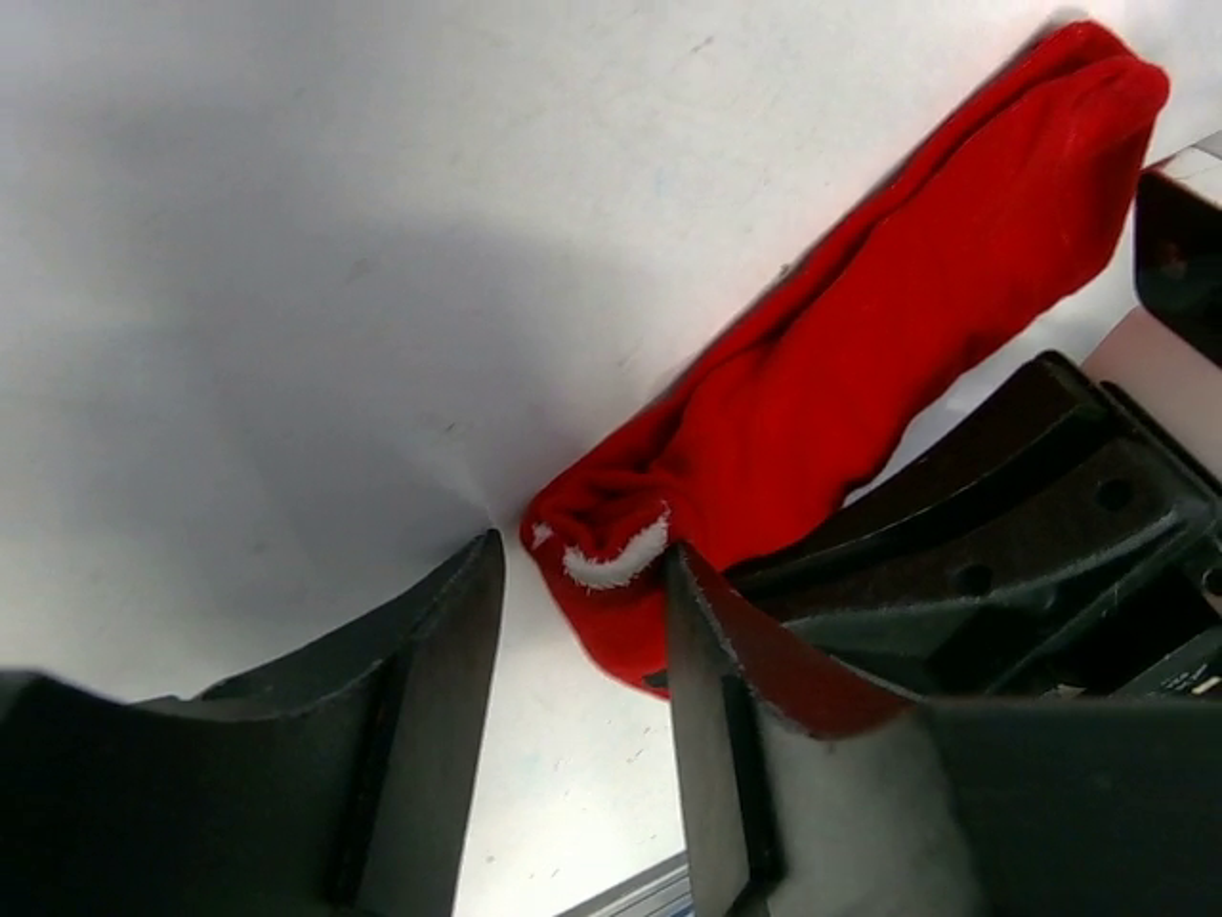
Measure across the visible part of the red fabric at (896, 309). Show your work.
Physical size ~ 17.3 cm
Endpoints: (567, 615), (1157, 68)
Size in pixels = sqrt((1157 - 567)**2 + (615 - 68)**2) = 805 px
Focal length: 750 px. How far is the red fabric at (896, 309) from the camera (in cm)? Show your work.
Depth = focal length * physical size / size in pixels = 750 * 17.3 / 805 = 16.1 cm
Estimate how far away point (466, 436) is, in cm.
13.0
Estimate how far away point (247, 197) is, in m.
0.088
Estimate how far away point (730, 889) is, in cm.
7.4
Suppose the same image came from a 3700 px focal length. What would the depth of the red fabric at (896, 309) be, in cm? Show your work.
Depth = focal length * physical size / size in pixels = 3700 * 17.3 / 805 = 79.5 cm
